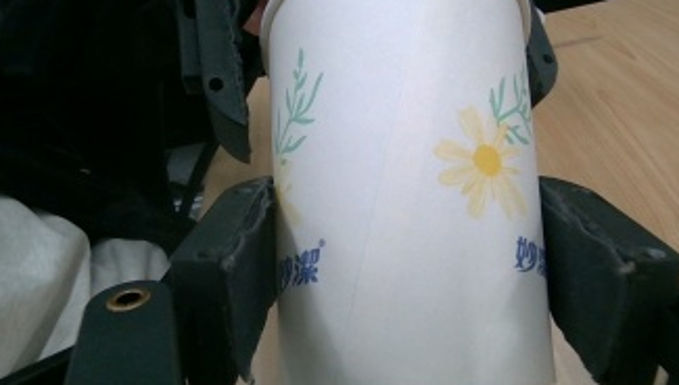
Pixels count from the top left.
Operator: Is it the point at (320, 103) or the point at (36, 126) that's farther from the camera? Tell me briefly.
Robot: It's the point at (36, 126).
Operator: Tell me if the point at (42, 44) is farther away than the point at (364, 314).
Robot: Yes
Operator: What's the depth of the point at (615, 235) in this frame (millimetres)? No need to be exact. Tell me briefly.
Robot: Estimated at 69 millimeters.
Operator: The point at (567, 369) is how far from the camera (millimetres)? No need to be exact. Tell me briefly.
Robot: The depth is 224 millimeters.
